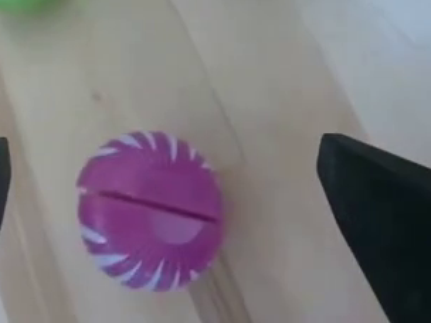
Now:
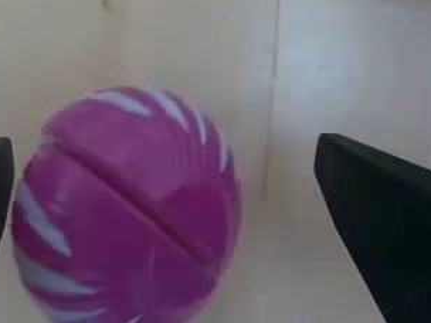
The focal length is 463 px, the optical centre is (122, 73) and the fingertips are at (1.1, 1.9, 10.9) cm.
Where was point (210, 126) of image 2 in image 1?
[160, 137]
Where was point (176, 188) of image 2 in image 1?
[145, 181]
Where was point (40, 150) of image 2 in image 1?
[78, 198]
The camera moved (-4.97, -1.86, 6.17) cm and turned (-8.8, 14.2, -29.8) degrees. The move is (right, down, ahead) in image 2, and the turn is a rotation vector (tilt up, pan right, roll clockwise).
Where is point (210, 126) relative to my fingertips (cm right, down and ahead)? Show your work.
In image 1: (160, 137)
Lens distortion: small
With the camera's turn undone = (160, 137) rotated by (8.8, -14.2, 29.8) degrees = (31, 50)
Shift in x = 31 - 210 = -179 px
Pixels from centre = 31 - 122 = -91 px
Depth = (focal length × move right - pixels from centre × move ahead) / shift = (463 × (-4.97) - (-91) × 6.17) / (-179) = (-2301.11 - (-561.47)) / (-179) = -1739.64 / (-179) = 9.7 cm
Right of the camera = (x - centre x) × depth / focal length = (210 - 122) × 9.7 / 463 = 1.8 cm
Down from the camera = (y - centre y) × depth / focal length = (126 - 73) × 9.7 / 463 = 1.1 cm
Offset = (right, down, depth) - fingertips = (1.8, 1.1, 9.7) - (1.1, 1.9, 10.9) = (0.7, -0.8, -1.2) cm
Between the fingers? maybe
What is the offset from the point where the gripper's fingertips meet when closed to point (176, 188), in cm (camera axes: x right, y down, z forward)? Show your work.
In image 1: (145, 181)
Lens distortion: small
With the camera's turn undone = (145, 181) rotated by (8.8, -14.2, 29.8) degrees = (-5, 81)
Shift in x = -5 - 176 = -181 px
Pixels from centre = -5 - 122 = -127 px
Depth = (focal length × move right - pixels from centre × move ahead) / shift = (463 × (-4.97) - (-127) × 6.17) / (-181) = (-2301.11 - (-783.59)) / (-181) = -1517.52 / (-181) = 8.4 cm
Right of the camera = (x - centre x) × depth / focal length = (176 - 122) × 8.4 / 463 = 1.0 cm
Down from the camera = (y - centre y) × depth / focal length = (188 - 73) × 8.4 / 463 = 2.1 cm
Offset = (right, down, depth) - fingertips = (1.0, 2.1, 8.4) - (1.1, 1.9, 10.9) = (-0.1, 0.2, -2.5) cm
Between the fingers? yes
